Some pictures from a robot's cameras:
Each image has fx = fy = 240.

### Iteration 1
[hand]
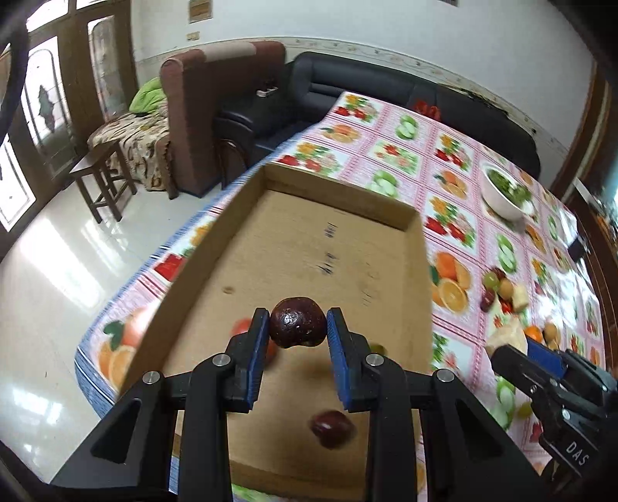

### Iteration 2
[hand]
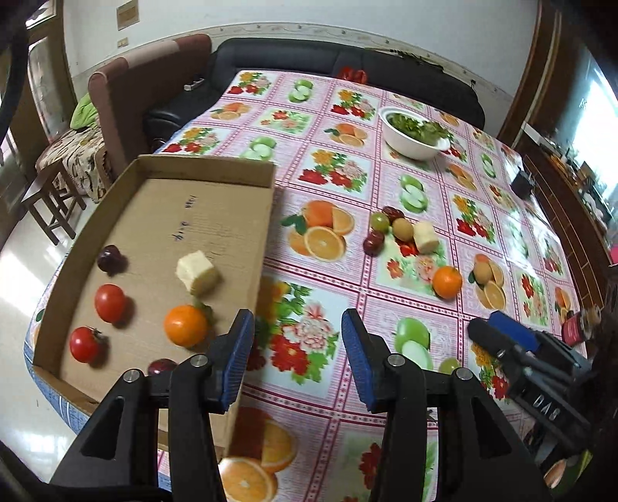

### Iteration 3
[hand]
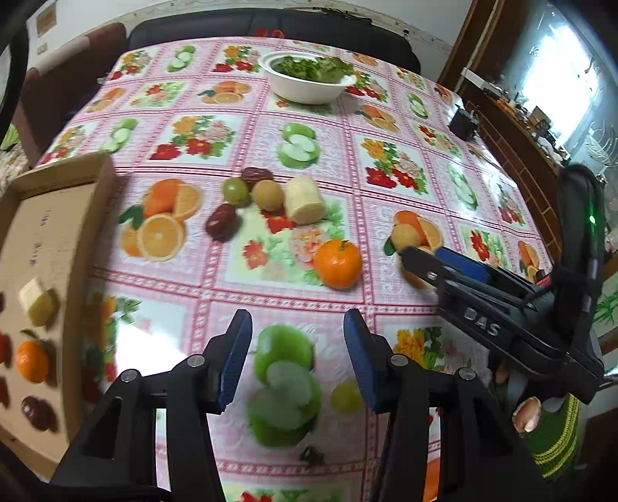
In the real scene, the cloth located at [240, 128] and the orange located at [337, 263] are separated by 20.8 cm, point to point.
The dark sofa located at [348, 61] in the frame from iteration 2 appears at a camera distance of 104.6 cm.
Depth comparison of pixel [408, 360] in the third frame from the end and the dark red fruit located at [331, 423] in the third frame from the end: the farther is pixel [408, 360] in the third frame from the end.
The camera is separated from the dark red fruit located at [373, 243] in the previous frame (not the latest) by 24.7 cm.
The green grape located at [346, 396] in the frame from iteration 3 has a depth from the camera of 14.0 cm.
